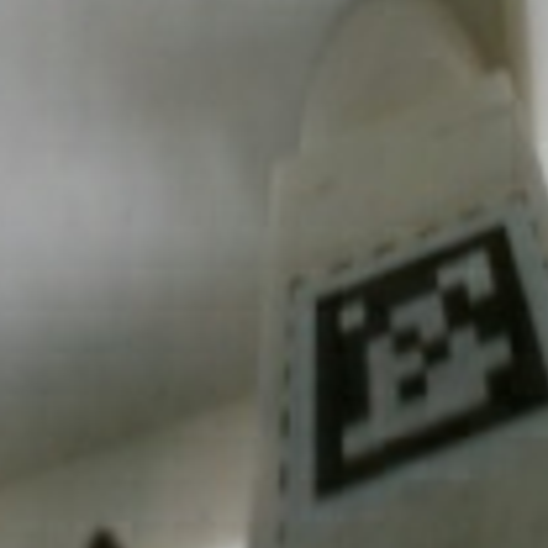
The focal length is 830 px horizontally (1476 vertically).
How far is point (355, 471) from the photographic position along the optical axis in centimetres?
7.1

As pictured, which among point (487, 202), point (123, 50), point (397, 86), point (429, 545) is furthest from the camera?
point (123, 50)

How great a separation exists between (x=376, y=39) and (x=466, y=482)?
6.4 cm

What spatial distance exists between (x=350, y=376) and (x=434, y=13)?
5.8 centimetres

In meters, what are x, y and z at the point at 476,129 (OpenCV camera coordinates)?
(0.024, -0.010, 0.098)

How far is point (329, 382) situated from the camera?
7.9 centimetres

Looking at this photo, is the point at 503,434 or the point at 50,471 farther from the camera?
the point at 50,471

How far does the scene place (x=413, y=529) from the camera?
0.214ft

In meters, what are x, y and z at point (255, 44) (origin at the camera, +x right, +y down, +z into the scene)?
(-0.003, -0.021, 0.135)

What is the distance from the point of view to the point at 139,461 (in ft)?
0.486

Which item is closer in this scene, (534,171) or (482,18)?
(534,171)

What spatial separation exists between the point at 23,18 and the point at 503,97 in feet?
0.253

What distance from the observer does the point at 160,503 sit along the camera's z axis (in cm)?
13.9

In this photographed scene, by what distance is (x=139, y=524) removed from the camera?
0.138m

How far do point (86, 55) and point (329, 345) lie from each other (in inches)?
2.74

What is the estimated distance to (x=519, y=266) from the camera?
80 millimetres

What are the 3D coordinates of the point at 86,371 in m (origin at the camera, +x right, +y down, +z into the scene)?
(-0.032, 0.009, 0.151)

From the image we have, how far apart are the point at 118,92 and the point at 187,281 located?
0.021 m

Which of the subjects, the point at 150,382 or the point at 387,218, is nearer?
the point at 387,218

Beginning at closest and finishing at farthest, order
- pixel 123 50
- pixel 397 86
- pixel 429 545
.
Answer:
1. pixel 429 545
2. pixel 397 86
3. pixel 123 50

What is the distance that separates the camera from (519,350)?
0.073 metres

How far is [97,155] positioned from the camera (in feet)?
0.464

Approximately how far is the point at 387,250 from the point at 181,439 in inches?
2.63
